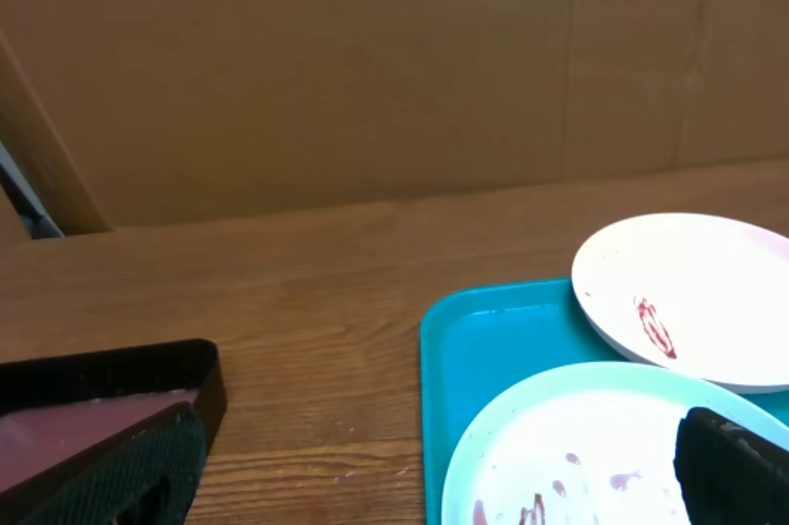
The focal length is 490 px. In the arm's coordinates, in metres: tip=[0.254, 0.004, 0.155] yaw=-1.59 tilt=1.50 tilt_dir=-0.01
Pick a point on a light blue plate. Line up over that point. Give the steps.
Light blue plate: at (589, 444)
Spot straight below the gripper: below the image
Error right in the image ≈ 0.071 m
Error up in the image ≈ 0.118 m
Image right, in the arm's axes = (cos(yaw), sin(yaw)) = (cos(-1.59), sin(-1.59)) = (-0.019, -1.000)
Image up, in the arm's axes = (-sin(yaw), cos(yaw)) = (1.000, -0.019)
Move = error right × image right + error up × image up = 0.071 × (-0.019, -1.000) + 0.118 × (1.000, -0.019) = (0.117, -0.073) m
Goal = tip + move = (0.254, 0.004) + (0.117, -0.073) = (0.371, -0.069) m
Length of the move = √(0.117² + (-0.073)²) = 0.138 m
Lined up before the move (within 0.02 m)? 0.138 ≥ 0.02, so no
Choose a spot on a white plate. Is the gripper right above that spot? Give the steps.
White plate: at (716, 298)
Spot straight below the gripper: below the image
Error right in the image ≈ 0.196 m
Error up in the image ≈ 0.237 m
Image right, in the arm's axes = (cos(yaw), sin(yaw)) = (cos(-1.59), sin(-1.59)) = (-0.019, -1.000)
Image up, in the arm's axes = (-sin(yaw), cos(yaw)) = (1.000, -0.019)
Move = error right × image right + error up × image up = 0.196 × (-0.019, -1.000) + 0.237 × (1.000, -0.019) = (0.233, -0.201) m
Goal = tip + move = (0.254, 0.004) + (0.233, -0.201) = (0.487, -0.197) m
Length of the move = √(0.233² + (-0.201)²) = 0.308 m
Lined up (within 0.02 m)? 0.308 ≥ 0.02, so no
